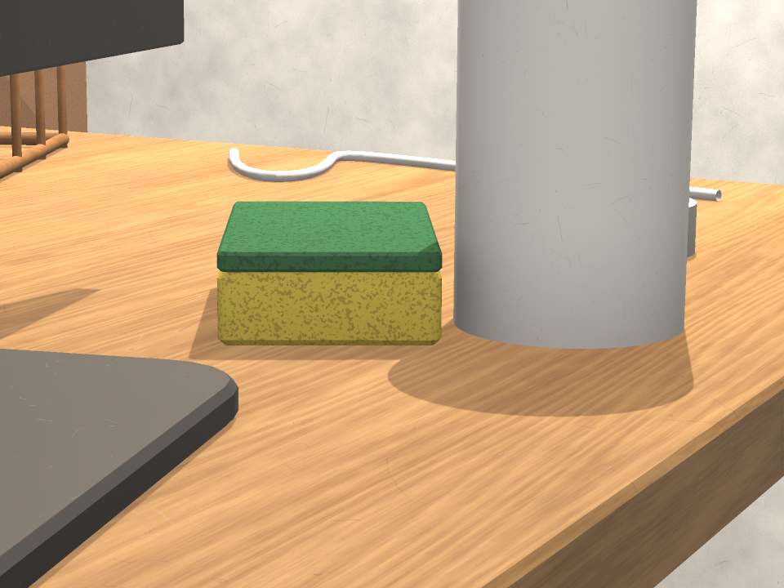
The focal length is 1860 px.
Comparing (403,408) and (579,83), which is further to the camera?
(579,83)

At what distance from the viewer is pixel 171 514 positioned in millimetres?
388

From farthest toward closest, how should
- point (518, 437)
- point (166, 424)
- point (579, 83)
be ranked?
point (579, 83), point (518, 437), point (166, 424)

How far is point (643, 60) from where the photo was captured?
52.9 centimetres

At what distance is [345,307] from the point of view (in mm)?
539

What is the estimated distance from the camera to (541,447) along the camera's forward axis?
440mm

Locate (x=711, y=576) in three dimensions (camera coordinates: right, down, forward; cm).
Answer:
(22.1, 19.5, 128.4)

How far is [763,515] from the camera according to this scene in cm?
125.8

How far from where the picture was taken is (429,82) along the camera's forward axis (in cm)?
132.4

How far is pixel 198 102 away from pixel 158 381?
98.2cm

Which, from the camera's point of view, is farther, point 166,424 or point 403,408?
point 403,408

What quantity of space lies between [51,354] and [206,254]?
208 millimetres

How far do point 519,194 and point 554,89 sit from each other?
3.2cm

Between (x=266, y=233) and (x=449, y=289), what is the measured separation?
0.278 feet

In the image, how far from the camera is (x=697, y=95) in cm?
123.0

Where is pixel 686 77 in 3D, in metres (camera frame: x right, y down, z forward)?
(0.086, -0.063, 0.545)

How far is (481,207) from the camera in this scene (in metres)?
0.55
